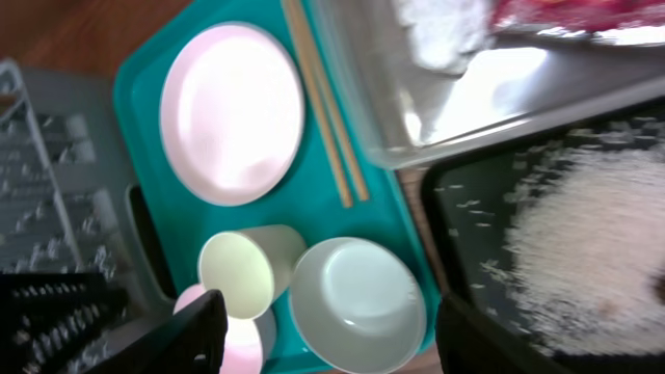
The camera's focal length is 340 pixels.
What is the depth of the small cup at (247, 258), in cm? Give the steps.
Real size ≈ 7.0 cm
Edge pixels: (221, 232), (281, 292)
Size in pixels = √((281 - 221)² + (292 - 232)²) = 85 px
Depth = focal length · real size / size in pixels = 340 · 7.0 / 85 = 28.0 cm
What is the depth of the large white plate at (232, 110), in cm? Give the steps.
Real size ≈ 18.8 cm
Edge pixels: (232, 23), (232, 205)
Size in pixels = 205 - 23 = 182 px
Depth = focal length · real size / size in pixels = 340 · 18.8 / 182 = 35.1 cm
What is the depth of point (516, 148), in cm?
26.3
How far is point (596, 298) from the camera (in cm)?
24.9
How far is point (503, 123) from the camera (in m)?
0.263
